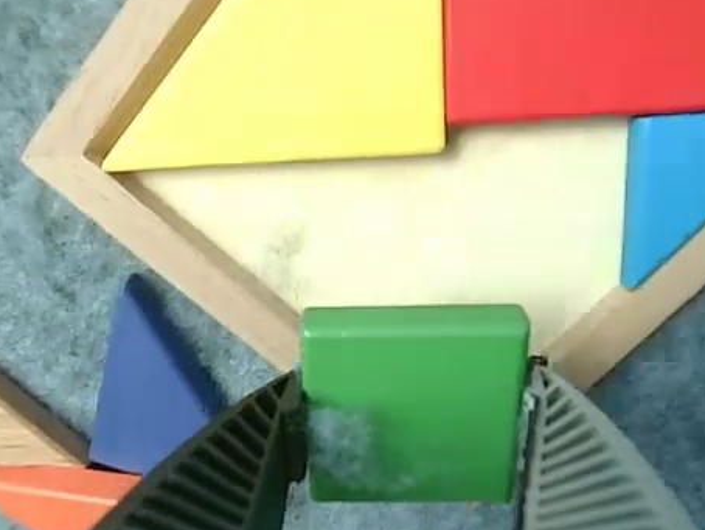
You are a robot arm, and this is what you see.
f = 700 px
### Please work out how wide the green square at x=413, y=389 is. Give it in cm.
3.6 centimeters

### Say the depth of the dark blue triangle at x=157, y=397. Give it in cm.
15.6 centimeters

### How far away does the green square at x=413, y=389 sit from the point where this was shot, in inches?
4.7 inches

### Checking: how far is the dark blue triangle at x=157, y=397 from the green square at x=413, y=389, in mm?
66 millimeters

